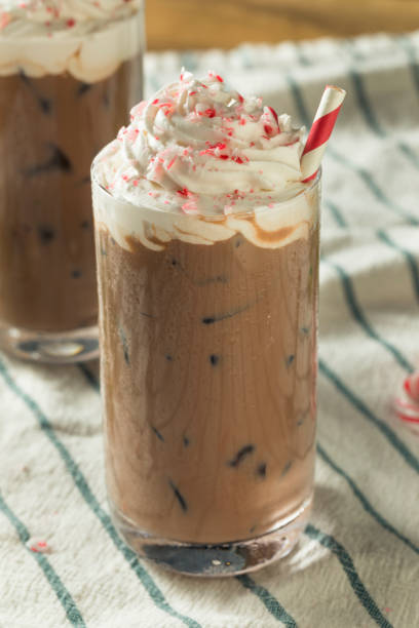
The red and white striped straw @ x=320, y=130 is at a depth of 53.9 centimetres.
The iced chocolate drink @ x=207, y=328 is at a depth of 54.4 centimetres.
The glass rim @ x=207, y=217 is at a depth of 52.4 centimetres.
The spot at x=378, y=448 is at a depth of 65.5 centimetres.
